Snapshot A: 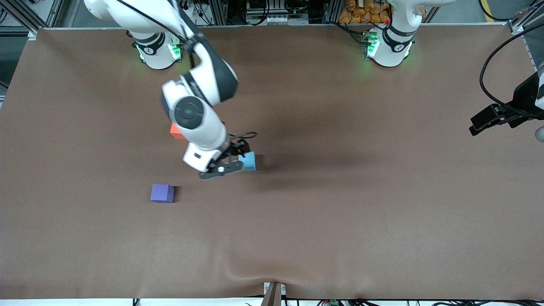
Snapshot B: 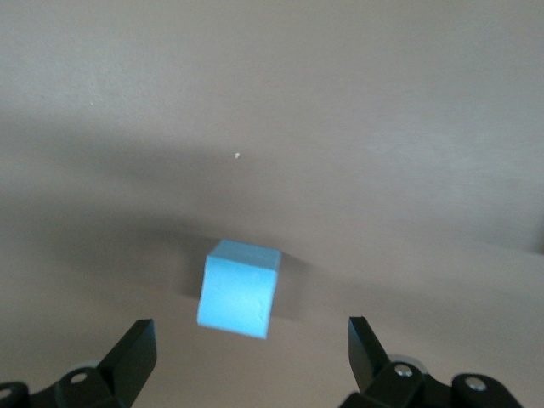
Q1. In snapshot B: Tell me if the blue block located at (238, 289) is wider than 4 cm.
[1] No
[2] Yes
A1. [2]

